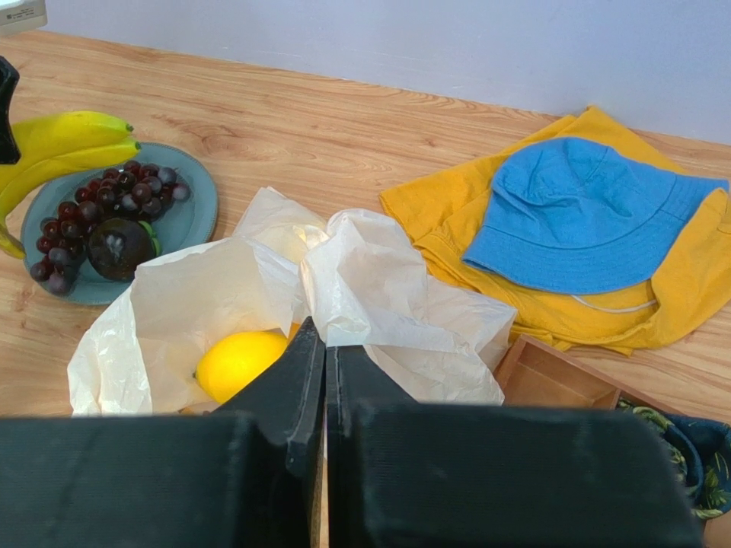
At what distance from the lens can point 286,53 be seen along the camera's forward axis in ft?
2.184

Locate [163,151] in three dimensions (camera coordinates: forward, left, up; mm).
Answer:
(581, 248, 150)

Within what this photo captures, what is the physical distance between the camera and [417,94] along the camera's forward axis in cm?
67.0

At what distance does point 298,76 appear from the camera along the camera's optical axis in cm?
68.2

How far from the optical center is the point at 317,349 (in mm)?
114

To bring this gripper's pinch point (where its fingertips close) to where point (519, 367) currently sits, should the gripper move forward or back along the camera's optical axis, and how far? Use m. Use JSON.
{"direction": "forward", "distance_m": 0.328}

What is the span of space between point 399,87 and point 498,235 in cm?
27.2

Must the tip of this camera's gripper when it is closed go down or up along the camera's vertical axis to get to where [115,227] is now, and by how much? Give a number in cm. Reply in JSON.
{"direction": "up", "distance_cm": 6.2}

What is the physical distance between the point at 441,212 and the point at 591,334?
197 mm

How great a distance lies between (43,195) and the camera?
0.544m

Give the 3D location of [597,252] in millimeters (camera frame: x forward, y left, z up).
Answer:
(531, -240, 23)

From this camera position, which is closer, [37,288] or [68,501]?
[68,501]

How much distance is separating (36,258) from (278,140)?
0.313 meters

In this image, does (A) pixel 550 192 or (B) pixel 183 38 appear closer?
(A) pixel 550 192

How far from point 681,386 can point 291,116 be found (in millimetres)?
528

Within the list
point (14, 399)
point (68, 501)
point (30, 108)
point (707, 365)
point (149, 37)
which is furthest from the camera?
point (149, 37)

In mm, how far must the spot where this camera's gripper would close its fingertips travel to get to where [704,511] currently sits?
366

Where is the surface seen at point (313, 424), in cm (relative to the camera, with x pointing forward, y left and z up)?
(7.7, 0.8, -2.4)

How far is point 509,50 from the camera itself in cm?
59.4

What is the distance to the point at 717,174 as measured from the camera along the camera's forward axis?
614mm

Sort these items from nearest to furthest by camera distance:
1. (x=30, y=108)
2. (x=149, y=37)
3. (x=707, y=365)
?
(x=707, y=365) < (x=30, y=108) < (x=149, y=37)

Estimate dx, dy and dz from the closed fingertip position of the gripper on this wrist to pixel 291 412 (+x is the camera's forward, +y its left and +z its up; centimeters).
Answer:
(-7.2, -0.1, -0.5)

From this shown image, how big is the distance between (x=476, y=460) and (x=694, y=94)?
0.707 meters

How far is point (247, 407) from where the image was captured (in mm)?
80

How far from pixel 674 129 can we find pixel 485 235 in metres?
0.308

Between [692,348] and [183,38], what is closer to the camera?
[692,348]

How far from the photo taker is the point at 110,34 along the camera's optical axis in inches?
27.68
